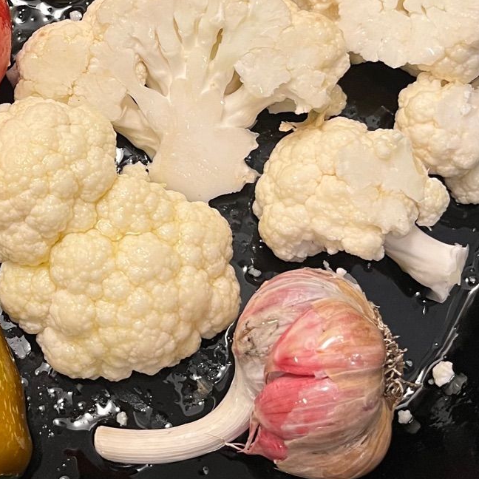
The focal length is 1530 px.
Q: How far off is the purple-skinned garlic seen at <293, 386> from whoever took this picture?
A: 0.390 metres
Q: Please tell me the depth of the cauliflower floret seen at <189, 68> as seen from the camera.
A: 0.424 metres
Q: How far are the cauliflower floret seen at <189, 68> and the purple-skinned garlic seen at <293, 386> from each other?
A: 0.091 metres
